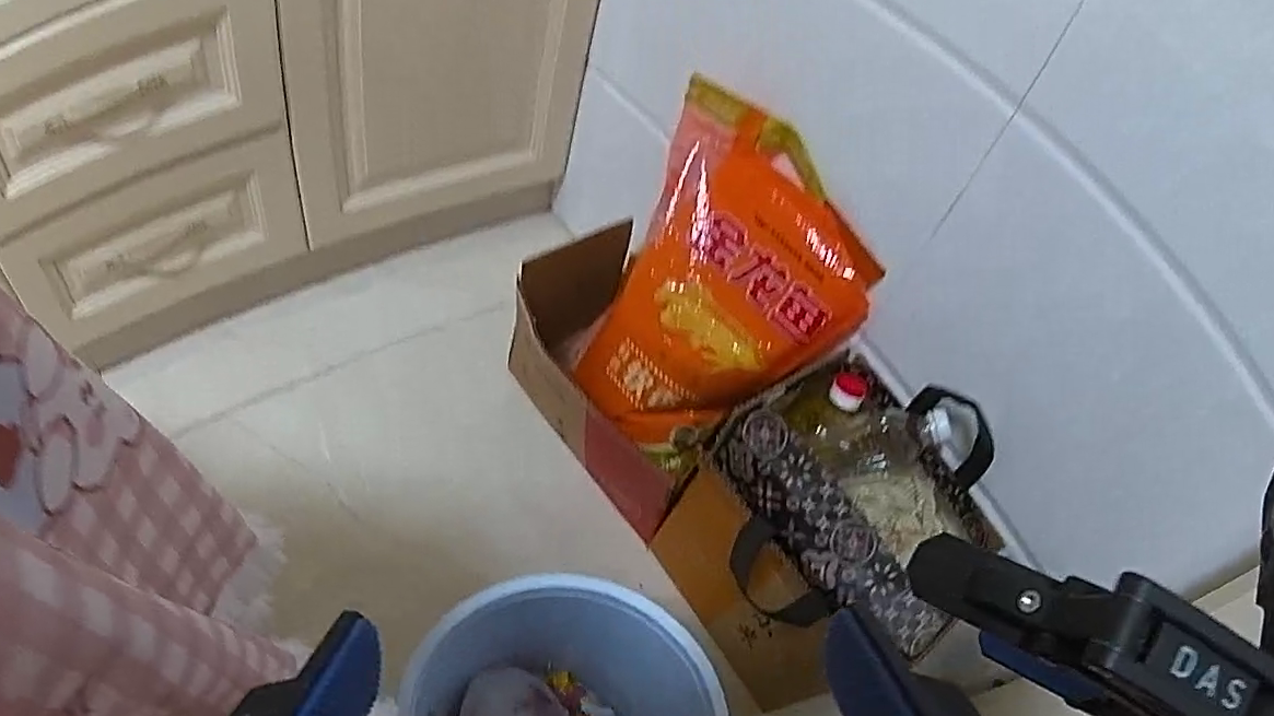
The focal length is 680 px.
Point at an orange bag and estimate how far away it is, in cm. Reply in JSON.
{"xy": [726, 300], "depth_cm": 67.0}
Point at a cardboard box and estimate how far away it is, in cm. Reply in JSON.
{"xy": [540, 348], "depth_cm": 74.6}
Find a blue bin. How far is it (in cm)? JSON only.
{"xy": [682, 671], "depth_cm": 51.0}
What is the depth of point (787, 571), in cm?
53.7
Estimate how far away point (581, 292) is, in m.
0.84
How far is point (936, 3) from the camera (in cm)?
40.8
